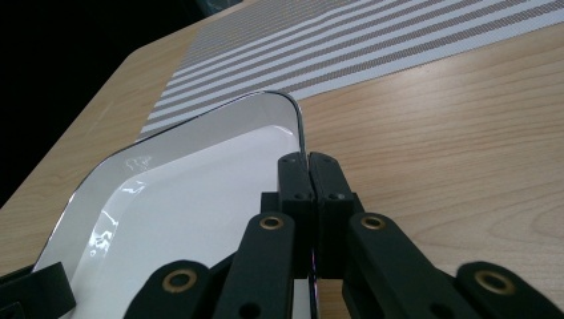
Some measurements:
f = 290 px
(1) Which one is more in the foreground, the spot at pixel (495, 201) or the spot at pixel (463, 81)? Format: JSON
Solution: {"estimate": "spot at pixel (495, 201)"}
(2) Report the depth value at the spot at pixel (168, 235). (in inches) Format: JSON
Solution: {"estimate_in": 6.6}
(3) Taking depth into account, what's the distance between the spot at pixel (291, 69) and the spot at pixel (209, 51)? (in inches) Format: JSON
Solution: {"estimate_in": 7.2}
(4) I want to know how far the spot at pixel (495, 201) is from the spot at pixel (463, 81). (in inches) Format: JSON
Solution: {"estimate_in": 3.5}
